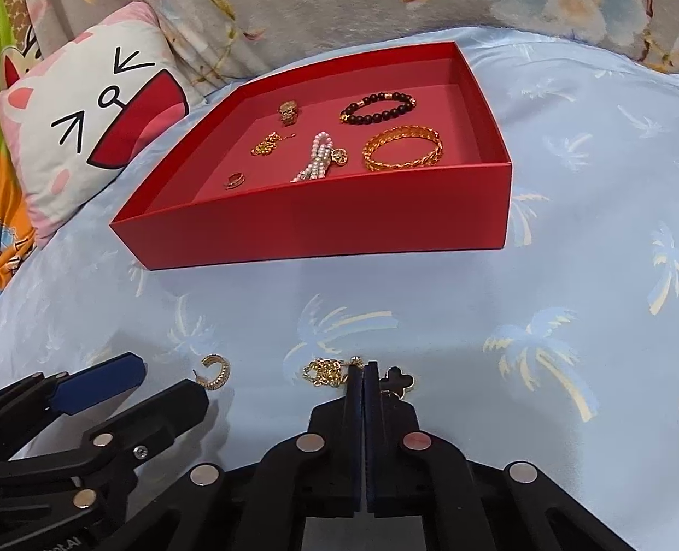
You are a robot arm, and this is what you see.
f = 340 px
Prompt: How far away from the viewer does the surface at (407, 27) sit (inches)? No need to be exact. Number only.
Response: 14

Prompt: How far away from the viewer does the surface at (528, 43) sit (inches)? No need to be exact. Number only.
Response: 11

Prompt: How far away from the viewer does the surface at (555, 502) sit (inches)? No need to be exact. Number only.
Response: 2

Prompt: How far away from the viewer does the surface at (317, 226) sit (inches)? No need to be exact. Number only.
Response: 6

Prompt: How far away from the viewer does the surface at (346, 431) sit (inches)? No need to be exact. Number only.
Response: 3

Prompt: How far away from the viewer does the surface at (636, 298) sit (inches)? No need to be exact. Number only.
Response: 4

